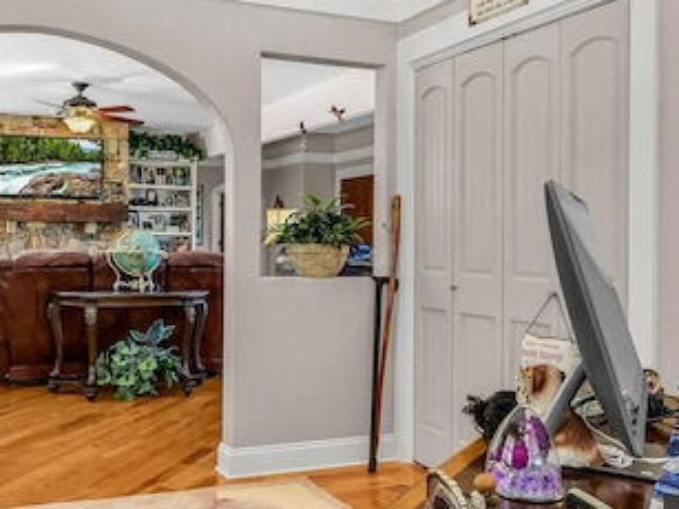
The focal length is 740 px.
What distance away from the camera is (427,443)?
3.72m

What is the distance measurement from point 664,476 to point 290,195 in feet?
27.5

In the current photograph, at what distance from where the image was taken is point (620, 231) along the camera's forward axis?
2.78m

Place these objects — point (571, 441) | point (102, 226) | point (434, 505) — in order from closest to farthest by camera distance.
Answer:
point (434, 505) < point (571, 441) < point (102, 226)

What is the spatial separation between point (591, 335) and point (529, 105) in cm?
227

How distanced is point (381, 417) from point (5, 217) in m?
6.19

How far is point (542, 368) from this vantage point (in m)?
1.22

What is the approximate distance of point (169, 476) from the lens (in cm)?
338

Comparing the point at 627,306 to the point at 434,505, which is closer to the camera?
the point at 434,505

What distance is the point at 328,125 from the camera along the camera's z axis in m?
7.75

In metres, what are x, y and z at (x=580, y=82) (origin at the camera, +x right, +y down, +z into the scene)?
(0.89, -0.65, 2.93)

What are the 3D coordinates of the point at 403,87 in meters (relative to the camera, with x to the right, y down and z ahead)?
(0.31, -0.85, 3.81)

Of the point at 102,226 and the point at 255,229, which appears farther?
the point at 102,226

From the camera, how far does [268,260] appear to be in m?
9.72

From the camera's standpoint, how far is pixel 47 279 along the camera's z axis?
515 cm

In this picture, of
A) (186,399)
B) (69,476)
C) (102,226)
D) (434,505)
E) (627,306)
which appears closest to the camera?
(434,505)

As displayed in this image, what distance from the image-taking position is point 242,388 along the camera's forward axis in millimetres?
3444

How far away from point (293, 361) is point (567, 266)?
265cm

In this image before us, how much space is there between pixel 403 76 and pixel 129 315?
2.81 metres

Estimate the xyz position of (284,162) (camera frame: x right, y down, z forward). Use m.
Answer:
(-0.73, -1.17, 9.29)

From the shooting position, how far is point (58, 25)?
3052mm

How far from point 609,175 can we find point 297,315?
4.97 ft

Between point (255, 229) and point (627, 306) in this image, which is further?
point (255, 229)
